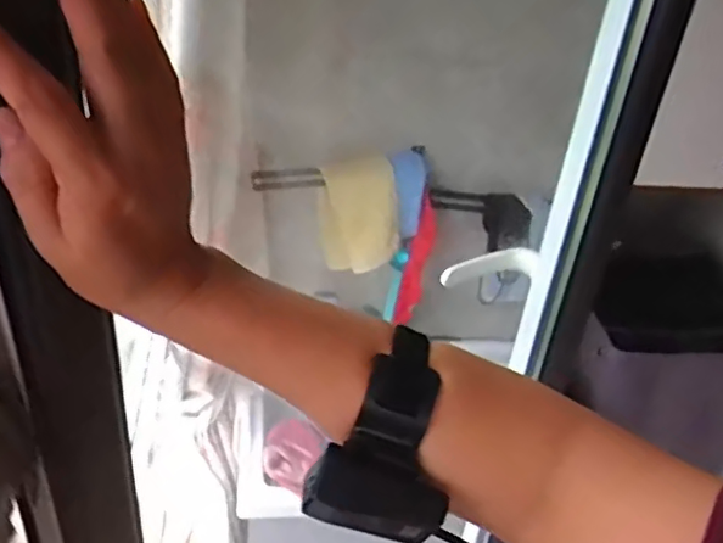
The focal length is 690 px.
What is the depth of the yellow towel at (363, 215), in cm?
154.1
